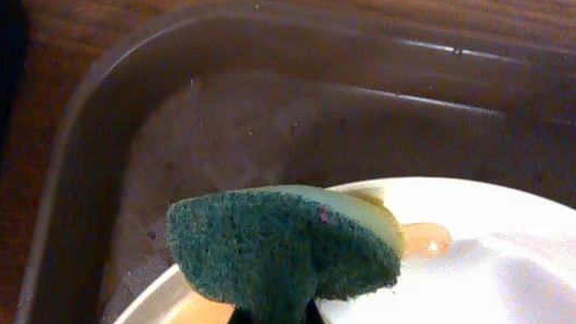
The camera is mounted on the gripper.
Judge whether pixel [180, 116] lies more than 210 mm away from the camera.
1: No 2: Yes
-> 1
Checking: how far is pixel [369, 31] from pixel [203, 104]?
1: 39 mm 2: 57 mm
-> 2
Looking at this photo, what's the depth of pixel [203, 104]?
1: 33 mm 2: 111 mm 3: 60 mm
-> 2
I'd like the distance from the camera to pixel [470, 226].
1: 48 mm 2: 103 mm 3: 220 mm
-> 2
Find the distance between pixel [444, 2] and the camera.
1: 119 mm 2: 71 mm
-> 1
